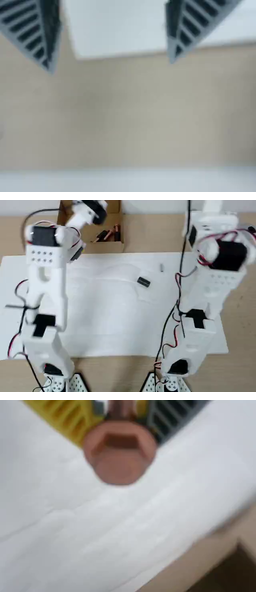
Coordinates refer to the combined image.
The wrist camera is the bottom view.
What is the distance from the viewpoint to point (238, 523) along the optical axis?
24.0cm

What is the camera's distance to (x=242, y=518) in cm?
23.9

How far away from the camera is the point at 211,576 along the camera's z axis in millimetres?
258

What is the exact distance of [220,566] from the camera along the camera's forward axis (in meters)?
0.255
